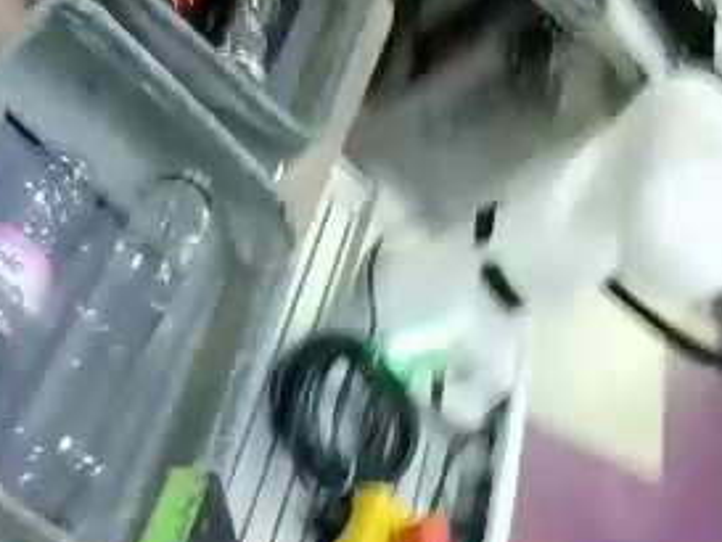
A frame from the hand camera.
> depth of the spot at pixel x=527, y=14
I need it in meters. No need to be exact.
About 1.95 meters.
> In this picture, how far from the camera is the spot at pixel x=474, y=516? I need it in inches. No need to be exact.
The camera is 38 inches from the spot at pixel x=474, y=516.
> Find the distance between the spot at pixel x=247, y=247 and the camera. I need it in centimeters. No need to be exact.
The depth is 61 centimeters.
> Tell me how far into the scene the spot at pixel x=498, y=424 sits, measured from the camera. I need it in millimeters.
It's about 1025 millimeters away.
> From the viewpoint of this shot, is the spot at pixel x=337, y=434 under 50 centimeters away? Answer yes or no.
No
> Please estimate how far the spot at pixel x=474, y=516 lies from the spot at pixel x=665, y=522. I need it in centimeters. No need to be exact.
Around 24 centimeters, point to point.
